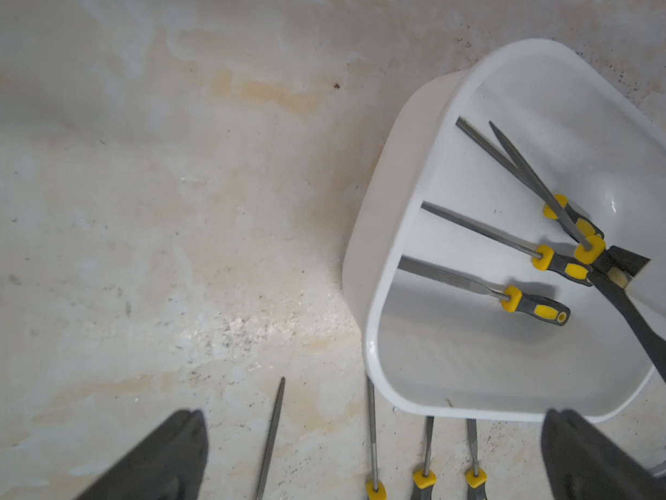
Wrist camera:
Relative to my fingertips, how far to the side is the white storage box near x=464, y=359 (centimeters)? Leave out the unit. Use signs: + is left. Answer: -6.6
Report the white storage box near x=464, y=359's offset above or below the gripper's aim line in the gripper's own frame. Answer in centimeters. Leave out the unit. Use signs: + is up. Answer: -9.5
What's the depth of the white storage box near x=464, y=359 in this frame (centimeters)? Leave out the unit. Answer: 23.1
